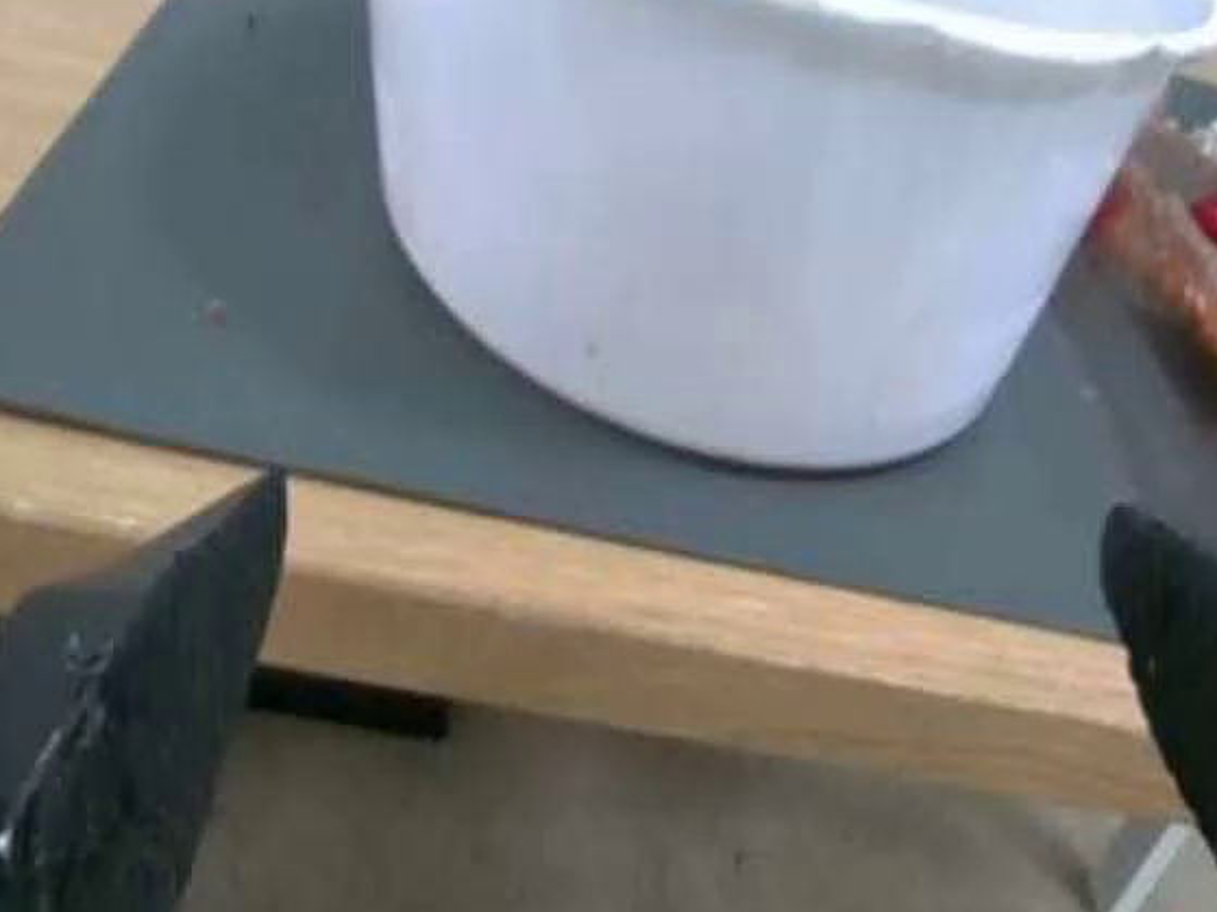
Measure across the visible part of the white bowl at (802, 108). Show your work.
Actual size ≈ 18.1 cm
Endpoints: (377, 108), (1150, 108)
Size in the image = 1150 - 377 = 773 px
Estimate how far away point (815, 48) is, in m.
0.195
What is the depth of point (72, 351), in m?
0.243
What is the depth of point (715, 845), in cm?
115.3
